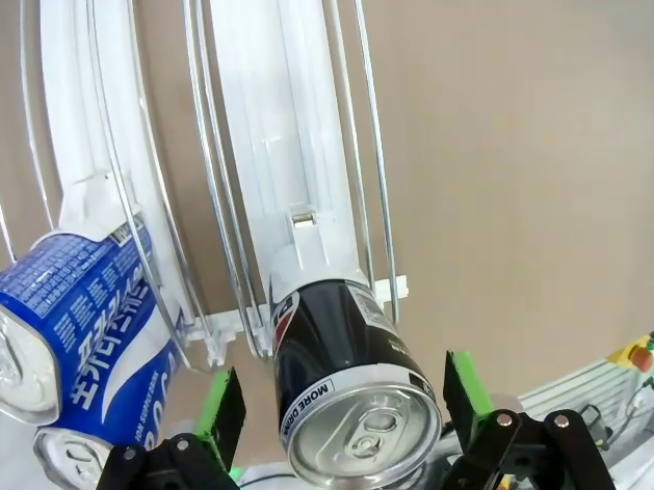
**For this image, is the blue-and-white can at (81, 309) less than 10 inches away from the camera?**
Yep.

**At what distance from the camera does the black can at (351, 396) appear?**
4.2 inches.

**Estimate depth: pixel (35, 66).**
6.8 inches.

**Compared to pixel (377, 10), how much farther from the lens is pixel (382, 270)?**
2.2 inches.

**Which is closer: pixel (491, 303), pixel (342, 142)?**
Pixel (342, 142).

